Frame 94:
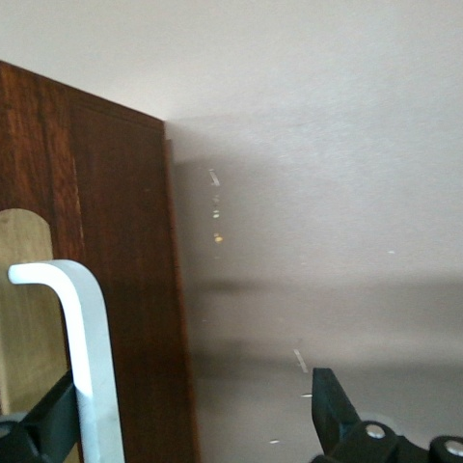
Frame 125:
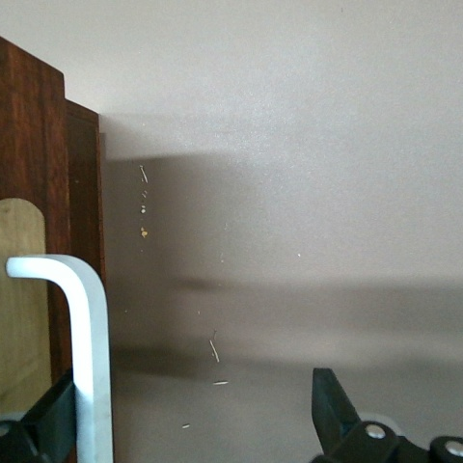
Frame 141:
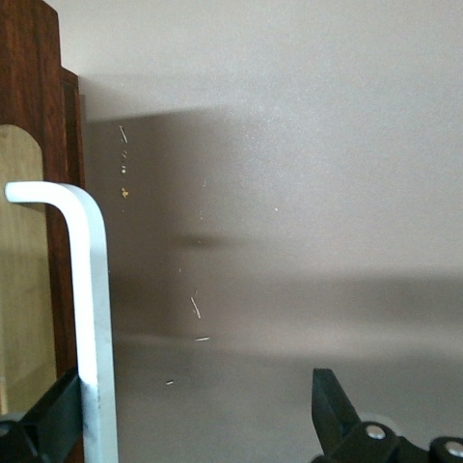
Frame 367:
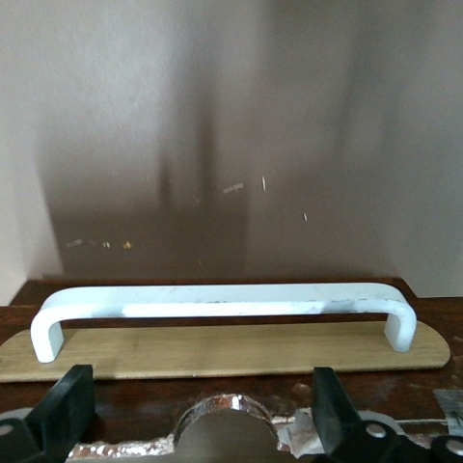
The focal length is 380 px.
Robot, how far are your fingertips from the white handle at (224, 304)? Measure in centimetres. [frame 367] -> 3.4 centimetres
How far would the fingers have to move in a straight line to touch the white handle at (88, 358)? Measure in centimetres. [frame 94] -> 5.5 centimetres
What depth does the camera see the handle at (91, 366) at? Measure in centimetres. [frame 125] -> 13.1 centimetres
